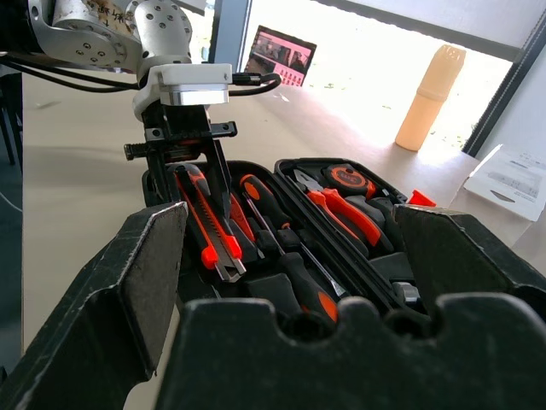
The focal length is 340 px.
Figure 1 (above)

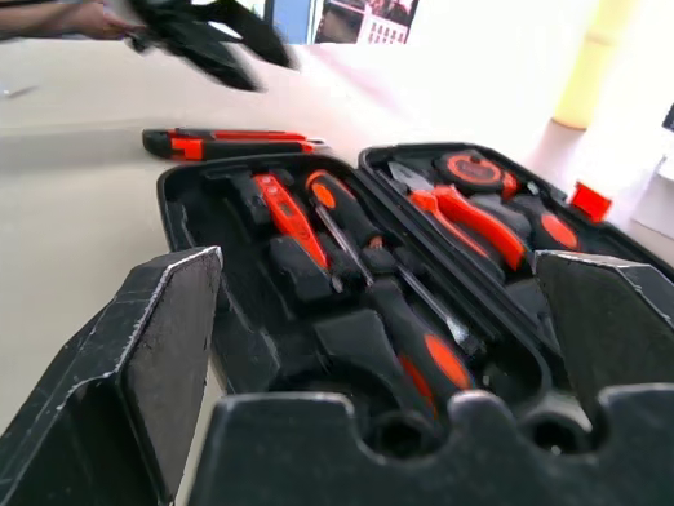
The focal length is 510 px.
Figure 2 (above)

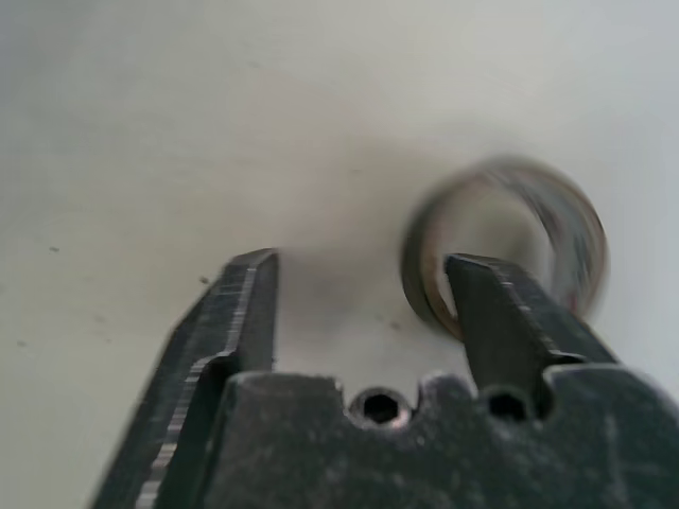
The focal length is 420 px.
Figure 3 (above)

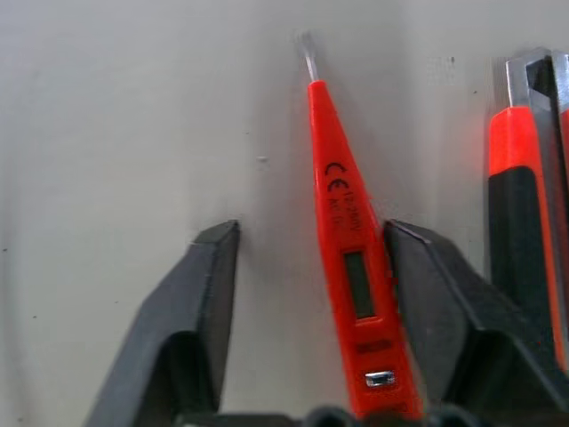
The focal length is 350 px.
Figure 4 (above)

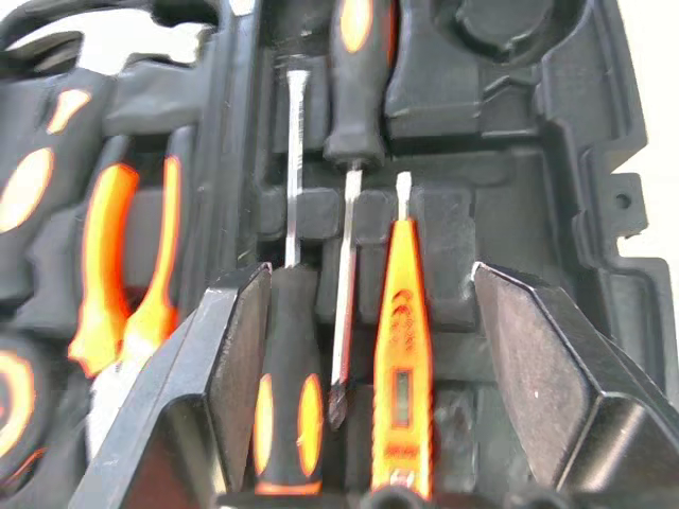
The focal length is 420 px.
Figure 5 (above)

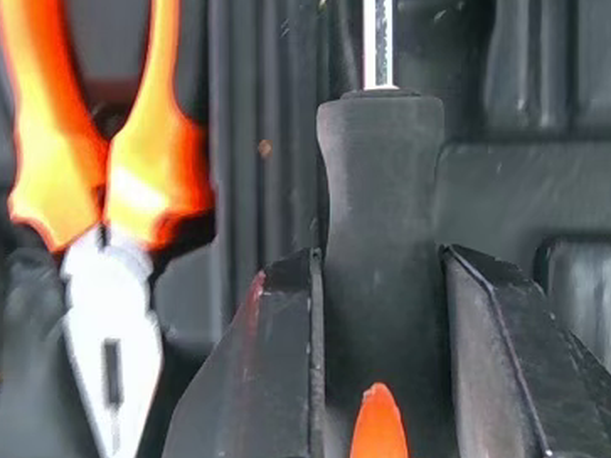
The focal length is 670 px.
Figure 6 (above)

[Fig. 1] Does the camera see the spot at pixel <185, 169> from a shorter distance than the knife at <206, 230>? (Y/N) N
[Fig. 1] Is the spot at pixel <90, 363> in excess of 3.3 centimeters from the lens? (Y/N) Y
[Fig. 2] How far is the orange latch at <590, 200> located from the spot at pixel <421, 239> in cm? 16.3 centimeters
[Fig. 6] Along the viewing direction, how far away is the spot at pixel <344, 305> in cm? 8.9 centimeters
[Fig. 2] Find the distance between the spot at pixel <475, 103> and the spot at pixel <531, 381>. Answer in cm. 53.6 centimeters
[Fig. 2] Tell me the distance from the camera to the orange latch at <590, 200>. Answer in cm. 38.4 centimeters
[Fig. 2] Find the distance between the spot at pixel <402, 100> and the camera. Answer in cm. 65.5 centimeters
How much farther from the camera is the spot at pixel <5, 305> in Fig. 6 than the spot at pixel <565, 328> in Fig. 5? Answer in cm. 7.8 centimeters
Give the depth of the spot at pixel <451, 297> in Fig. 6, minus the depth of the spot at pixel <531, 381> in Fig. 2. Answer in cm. -15.6 centimeters
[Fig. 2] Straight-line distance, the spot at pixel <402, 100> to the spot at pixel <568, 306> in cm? 60.5 centimeters
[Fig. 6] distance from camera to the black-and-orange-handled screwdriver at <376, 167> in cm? 8.9 centimeters
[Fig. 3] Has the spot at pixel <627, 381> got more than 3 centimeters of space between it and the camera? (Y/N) Y
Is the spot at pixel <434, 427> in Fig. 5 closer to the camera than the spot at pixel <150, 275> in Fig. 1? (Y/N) N
